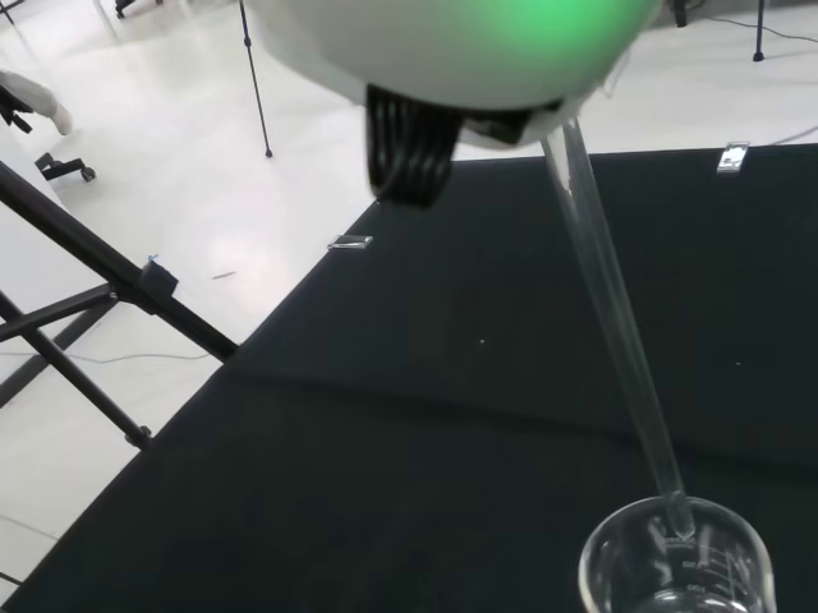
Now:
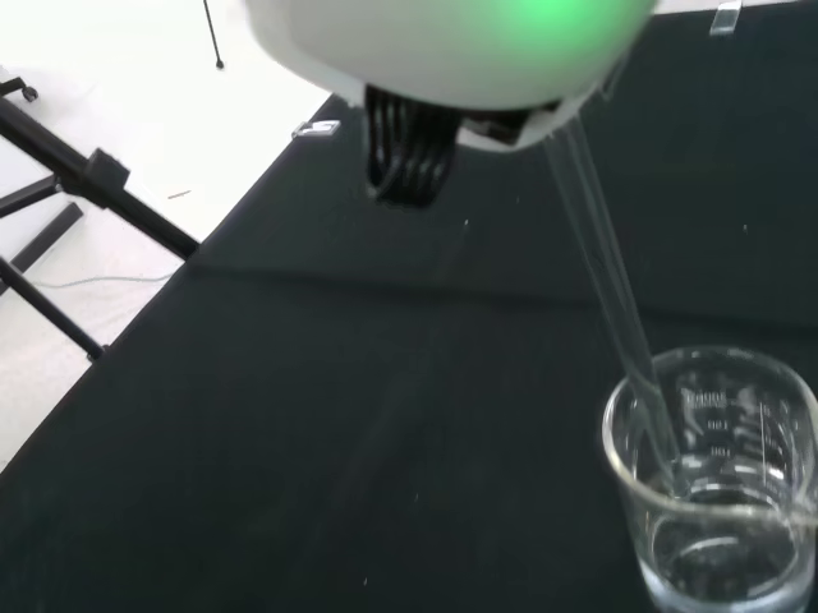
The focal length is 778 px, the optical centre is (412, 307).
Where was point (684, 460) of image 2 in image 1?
[660, 593]
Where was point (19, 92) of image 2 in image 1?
[78, 172]
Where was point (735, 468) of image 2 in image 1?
[707, 601]
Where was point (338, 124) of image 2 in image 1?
[370, 239]
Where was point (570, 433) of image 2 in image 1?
[566, 556]
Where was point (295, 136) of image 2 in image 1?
[331, 247]
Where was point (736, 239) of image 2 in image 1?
[729, 373]
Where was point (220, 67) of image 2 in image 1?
[269, 156]
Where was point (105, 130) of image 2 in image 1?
[159, 214]
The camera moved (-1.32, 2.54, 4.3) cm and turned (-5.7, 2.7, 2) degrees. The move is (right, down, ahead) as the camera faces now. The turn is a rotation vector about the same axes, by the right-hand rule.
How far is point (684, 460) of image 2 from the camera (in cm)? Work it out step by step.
Match in image 1: (660, 593)
Lens distortion: small
Corrected for the turn = (660, 593) rotated by (5.7, -2.7, -2) degrees = (621, 497)
Parallax in x = 621 - 684 = -63 px
Pixels from centre = 621 - 412 = 209 px
Depth = (focal length * move right - pixels from centre * move ahead) / parallax = (778 * (-1.32) - 209 * 4.3) / (-63) = (-1026.96 - 898.7) / (-63) = -1925.66 / (-63) = 30.6 cm
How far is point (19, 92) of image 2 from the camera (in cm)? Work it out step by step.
Match in image 1: (78, 172)
Lens distortion: small
Corrected for the turn = (78, 172) rotated by (5.7, -2.7, -2) degrees = (19, 100)
Parallax in y = 100 - 92 = 8 px, too small to triangulate
Depth by eye ~ 349.6 cm
